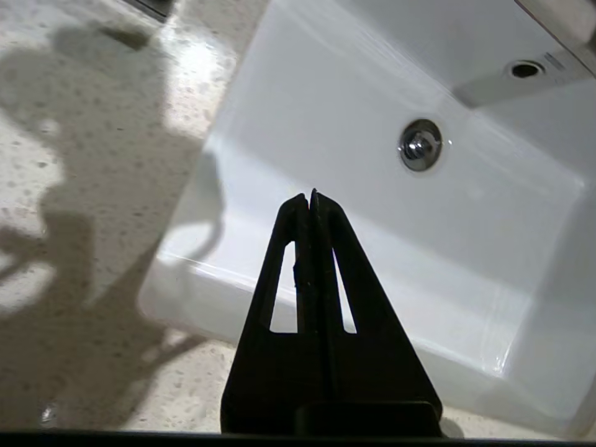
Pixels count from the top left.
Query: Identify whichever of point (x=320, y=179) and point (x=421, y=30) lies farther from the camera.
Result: The farther one is point (x=320, y=179).
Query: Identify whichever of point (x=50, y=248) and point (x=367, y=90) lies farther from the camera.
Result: The farther one is point (x=367, y=90).
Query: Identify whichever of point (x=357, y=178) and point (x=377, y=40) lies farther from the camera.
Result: The farther one is point (x=357, y=178).
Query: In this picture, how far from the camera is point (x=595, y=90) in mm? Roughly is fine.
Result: It's 352 mm away.
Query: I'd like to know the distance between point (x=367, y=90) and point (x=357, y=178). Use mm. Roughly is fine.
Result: Around 86 mm, point to point.
